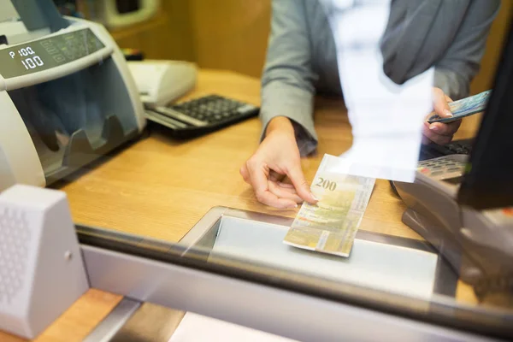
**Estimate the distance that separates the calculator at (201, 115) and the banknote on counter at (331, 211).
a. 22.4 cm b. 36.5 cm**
b

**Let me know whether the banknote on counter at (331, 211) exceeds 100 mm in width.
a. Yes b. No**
b

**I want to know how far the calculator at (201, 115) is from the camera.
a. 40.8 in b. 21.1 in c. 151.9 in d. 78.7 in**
a

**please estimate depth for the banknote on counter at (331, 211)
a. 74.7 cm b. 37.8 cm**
a

